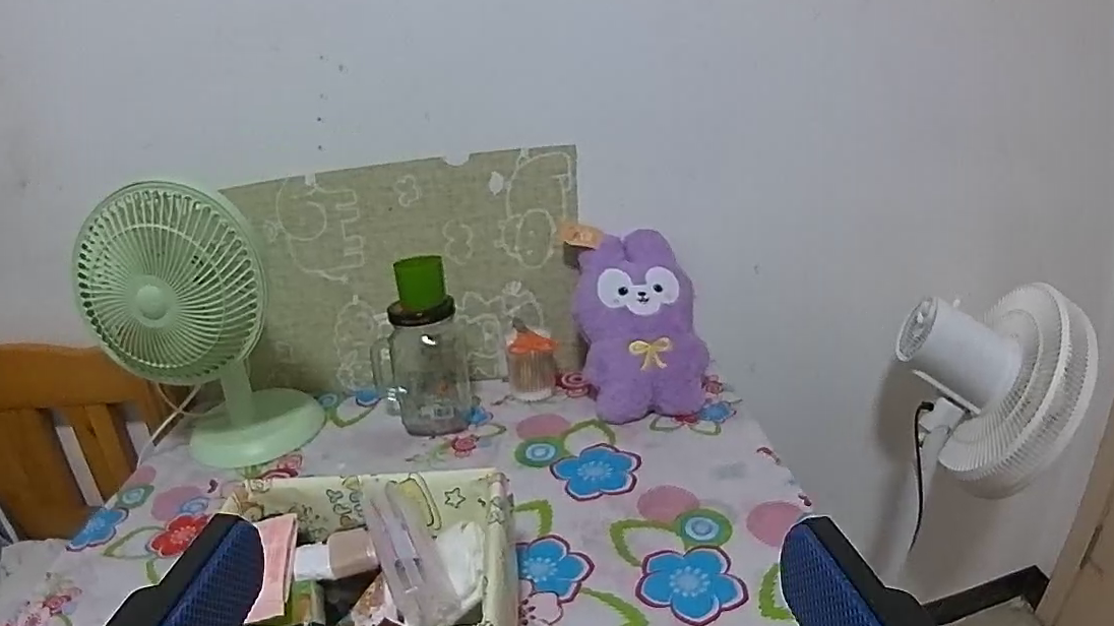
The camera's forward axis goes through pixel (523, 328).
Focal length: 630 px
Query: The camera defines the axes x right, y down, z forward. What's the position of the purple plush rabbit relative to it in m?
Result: (0.124, -0.052, 0.672)
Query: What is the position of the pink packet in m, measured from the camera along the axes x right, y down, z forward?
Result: (-0.162, 0.128, 0.386)
